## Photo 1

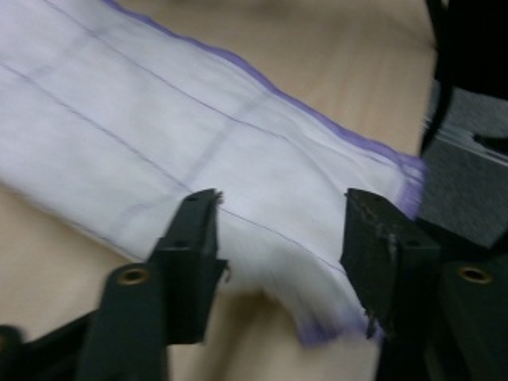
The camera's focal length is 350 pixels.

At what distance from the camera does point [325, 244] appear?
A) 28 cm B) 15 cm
B)
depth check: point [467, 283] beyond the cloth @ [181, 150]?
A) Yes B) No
B)
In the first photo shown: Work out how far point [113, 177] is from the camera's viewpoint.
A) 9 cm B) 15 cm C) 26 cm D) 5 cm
B)
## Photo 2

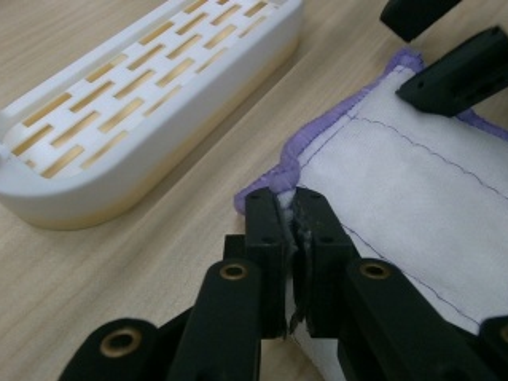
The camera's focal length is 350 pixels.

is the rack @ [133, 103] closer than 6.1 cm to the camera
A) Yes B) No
B)
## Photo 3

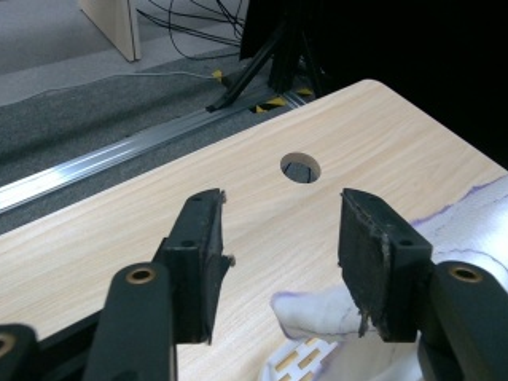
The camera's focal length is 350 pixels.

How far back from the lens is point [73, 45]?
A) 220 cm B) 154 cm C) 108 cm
B)
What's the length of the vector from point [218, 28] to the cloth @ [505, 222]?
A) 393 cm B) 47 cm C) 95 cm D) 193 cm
D)
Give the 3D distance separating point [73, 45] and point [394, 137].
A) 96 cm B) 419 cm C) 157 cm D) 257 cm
C)
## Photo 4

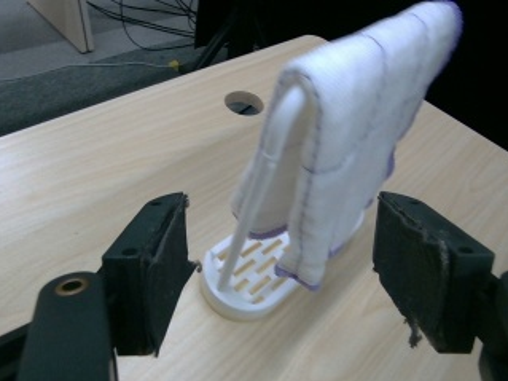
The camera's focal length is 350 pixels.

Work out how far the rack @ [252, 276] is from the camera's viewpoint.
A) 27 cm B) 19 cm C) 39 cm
A)
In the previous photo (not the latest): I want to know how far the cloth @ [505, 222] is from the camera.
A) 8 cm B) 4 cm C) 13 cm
C)
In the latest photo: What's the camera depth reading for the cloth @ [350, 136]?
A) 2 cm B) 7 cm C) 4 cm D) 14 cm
D)
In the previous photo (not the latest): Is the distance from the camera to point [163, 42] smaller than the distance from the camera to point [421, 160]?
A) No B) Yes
A)
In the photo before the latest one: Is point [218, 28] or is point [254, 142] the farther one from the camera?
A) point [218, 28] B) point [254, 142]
A)
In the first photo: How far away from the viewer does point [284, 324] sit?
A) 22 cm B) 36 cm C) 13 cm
C)
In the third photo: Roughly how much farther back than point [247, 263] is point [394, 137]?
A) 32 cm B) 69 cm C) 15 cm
C)
